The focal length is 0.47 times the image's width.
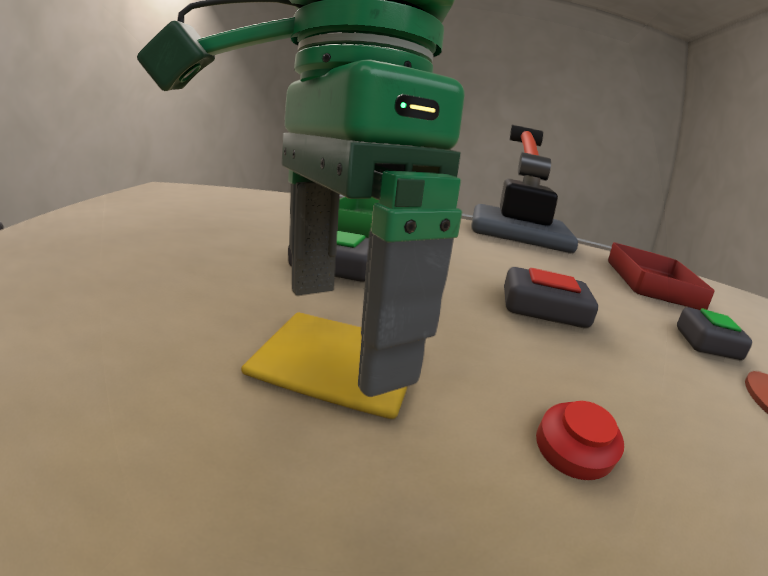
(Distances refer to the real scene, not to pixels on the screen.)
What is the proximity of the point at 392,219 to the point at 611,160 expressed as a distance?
4272 mm

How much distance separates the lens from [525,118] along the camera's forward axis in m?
3.399

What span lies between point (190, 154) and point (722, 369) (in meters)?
3.021

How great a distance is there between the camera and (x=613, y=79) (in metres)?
2.916

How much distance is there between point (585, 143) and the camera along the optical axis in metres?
3.306

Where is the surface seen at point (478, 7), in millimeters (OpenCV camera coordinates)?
(1026, -3046, 3014)

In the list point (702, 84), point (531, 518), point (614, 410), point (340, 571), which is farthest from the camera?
point (702, 84)

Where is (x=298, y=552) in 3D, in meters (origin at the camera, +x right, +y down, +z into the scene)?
(-0.034, 0.105, 0.114)

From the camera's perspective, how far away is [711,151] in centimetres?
228.1

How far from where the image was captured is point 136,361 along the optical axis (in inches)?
7.91

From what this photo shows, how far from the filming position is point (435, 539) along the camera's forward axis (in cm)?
12.5

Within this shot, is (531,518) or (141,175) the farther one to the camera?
(141,175)

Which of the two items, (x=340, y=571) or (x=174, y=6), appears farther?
(x=174, y=6)

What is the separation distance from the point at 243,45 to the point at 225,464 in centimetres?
19.2

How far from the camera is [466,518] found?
0.135 metres

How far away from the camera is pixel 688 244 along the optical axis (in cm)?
270.7

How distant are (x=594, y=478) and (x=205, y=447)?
20.3 cm

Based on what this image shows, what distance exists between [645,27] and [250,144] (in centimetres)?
447.6

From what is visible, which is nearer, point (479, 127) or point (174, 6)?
point (174, 6)

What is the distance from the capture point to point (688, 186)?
273.8cm

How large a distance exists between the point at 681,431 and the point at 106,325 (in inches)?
17.28

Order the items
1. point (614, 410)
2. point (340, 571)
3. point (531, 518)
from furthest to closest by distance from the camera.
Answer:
point (614, 410), point (531, 518), point (340, 571)

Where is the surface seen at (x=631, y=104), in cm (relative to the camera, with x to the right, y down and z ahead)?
(271.1, -201.0, 295.9)
